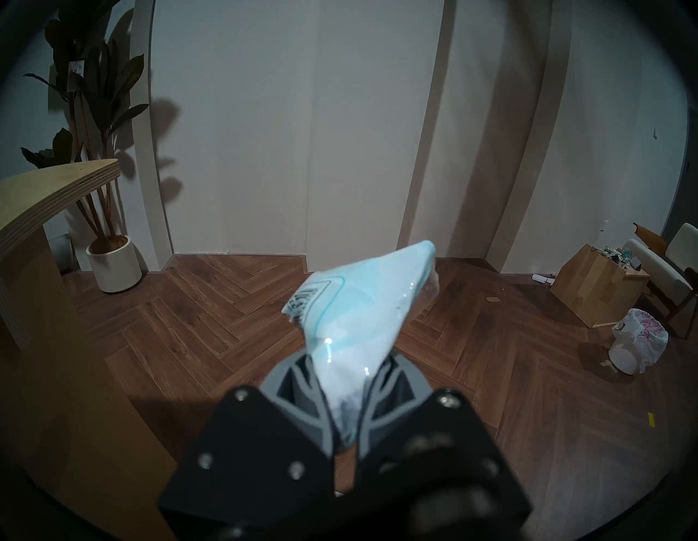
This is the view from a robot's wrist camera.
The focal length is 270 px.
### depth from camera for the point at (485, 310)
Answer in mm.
1345

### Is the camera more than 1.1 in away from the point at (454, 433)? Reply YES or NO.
YES

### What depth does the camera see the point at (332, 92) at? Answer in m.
1.043

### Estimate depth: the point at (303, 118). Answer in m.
1.240

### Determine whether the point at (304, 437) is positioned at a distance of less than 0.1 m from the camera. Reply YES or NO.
YES

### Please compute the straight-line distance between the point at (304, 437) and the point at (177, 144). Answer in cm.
155.8

